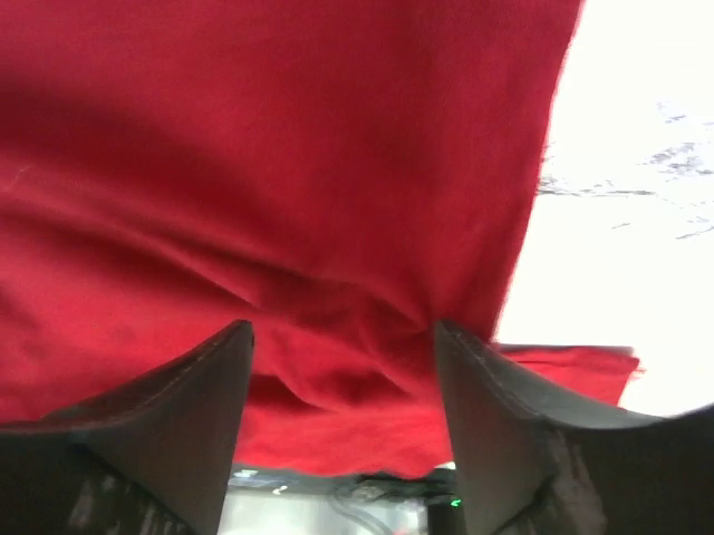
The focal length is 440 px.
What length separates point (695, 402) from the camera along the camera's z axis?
0.899 feet

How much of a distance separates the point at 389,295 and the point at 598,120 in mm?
97

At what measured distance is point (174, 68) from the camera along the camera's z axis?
12.6 cm

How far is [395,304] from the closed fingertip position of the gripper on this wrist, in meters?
0.04

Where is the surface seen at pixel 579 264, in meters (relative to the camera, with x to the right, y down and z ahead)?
(0.088, -0.002, 0.175)

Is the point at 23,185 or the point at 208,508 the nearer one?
the point at 208,508

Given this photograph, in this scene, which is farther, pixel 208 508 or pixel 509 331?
pixel 509 331

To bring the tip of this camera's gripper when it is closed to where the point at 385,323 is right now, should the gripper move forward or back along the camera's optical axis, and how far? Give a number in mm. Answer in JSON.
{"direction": "forward", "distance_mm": 43}

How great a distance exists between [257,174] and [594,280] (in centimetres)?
14.3

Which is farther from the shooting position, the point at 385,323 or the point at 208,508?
the point at 385,323

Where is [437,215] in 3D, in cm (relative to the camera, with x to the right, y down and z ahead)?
(2.8, -2.0, 15.8)

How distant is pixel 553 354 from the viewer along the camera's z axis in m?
0.23

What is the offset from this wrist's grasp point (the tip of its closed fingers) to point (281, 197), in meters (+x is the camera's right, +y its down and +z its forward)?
(-0.022, -0.045, 0.008)

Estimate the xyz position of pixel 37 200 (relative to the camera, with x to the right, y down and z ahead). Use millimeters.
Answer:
(-122, -26, 164)

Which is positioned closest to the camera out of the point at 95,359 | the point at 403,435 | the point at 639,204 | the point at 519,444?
the point at 519,444

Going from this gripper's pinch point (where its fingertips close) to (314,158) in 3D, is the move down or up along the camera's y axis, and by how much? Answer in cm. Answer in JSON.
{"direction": "up", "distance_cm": 5.7}

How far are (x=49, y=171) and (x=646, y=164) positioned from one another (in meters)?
0.20

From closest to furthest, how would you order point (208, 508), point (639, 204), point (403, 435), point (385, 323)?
point (208, 508)
point (639, 204)
point (385, 323)
point (403, 435)

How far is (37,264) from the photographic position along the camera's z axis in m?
0.19

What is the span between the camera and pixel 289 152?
144 millimetres

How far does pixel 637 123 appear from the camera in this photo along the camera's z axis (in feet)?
0.41

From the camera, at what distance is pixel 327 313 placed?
0.626ft

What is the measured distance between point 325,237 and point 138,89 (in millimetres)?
77

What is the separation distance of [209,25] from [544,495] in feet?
0.42

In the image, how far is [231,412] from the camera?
12.2 cm

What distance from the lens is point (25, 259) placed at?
0.19 meters

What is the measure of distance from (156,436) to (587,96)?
13.3 centimetres
